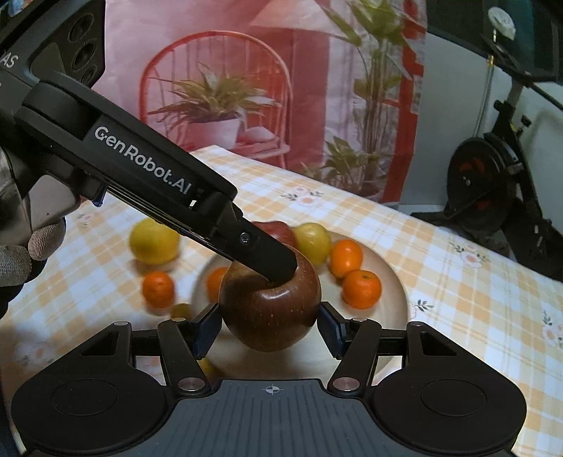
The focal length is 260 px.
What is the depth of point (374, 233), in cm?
33.9
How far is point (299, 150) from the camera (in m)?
0.763
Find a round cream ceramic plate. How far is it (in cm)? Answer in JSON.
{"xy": [308, 359], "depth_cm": 19.8}
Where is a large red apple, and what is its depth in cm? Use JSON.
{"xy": [268, 318], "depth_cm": 11.8}
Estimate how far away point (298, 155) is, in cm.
77.2
